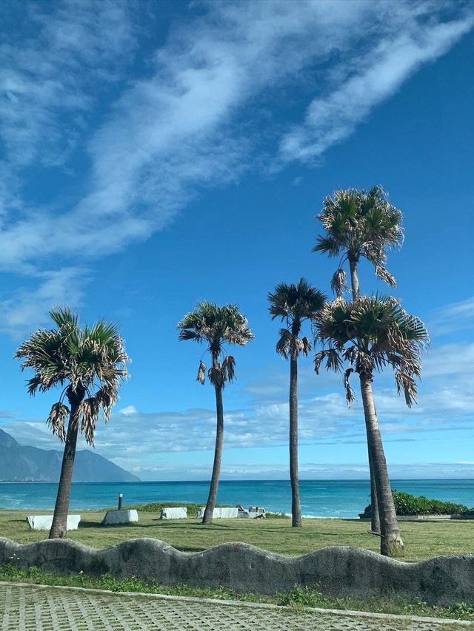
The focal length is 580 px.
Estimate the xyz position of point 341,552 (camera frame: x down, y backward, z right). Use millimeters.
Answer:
(3392, -8281, 1485)

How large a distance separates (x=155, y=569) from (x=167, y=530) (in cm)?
1370

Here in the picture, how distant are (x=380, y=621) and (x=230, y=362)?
22367 mm

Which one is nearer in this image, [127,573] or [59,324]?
[127,573]

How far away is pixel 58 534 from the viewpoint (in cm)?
1578

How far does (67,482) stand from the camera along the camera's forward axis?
16328 millimetres

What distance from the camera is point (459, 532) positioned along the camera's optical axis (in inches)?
796

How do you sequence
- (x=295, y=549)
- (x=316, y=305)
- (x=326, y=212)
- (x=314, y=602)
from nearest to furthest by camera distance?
(x=314, y=602) → (x=295, y=549) → (x=326, y=212) → (x=316, y=305)

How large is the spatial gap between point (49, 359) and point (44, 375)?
1.91 feet

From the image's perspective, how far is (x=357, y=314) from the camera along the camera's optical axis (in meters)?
15.5

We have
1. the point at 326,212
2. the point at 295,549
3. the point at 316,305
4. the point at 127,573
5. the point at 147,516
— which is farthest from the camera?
the point at 147,516

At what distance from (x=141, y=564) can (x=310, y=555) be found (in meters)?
2.88

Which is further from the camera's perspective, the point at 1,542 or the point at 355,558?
the point at 1,542

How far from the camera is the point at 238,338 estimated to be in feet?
96.1

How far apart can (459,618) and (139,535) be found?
550 inches

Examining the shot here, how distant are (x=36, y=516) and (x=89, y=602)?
15.2 metres

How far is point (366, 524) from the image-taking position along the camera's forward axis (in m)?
26.8

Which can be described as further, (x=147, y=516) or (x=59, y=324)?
(x=147, y=516)

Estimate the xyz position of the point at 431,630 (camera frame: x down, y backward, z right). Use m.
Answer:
(3.61, -6.64, 2.22)

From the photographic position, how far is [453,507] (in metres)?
31.6

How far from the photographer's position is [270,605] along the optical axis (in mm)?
7949

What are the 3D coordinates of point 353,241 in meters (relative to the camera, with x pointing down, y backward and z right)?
(-2.47, -19.34, 3.89)

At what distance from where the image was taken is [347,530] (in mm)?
21719
